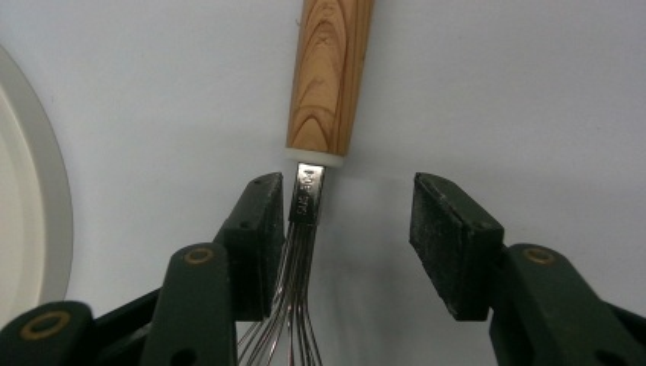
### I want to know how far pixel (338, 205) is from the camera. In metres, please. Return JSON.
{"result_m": 0.126}

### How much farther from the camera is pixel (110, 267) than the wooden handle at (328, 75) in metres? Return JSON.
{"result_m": 0.043}

